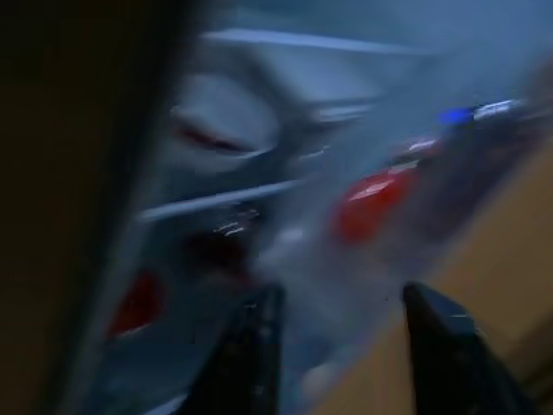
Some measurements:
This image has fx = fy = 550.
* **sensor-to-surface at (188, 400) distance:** 87 millimeters.
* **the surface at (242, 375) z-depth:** 79 millimeters.
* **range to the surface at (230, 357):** 85 millimeters.
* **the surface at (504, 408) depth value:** 70 millimeters.
